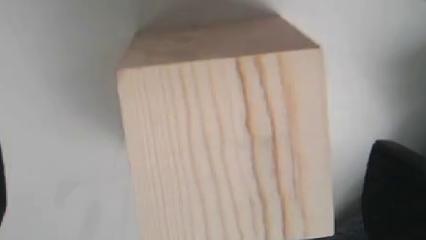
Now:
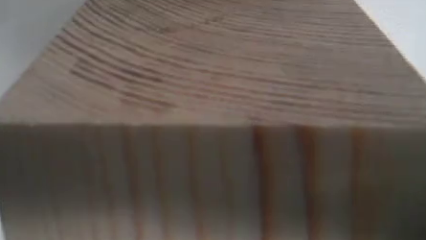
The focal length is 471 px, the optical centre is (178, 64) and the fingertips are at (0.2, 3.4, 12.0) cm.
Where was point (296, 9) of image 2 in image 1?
[254, 23]
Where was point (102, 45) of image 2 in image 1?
[155, 47]
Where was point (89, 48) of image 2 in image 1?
[149, 48]
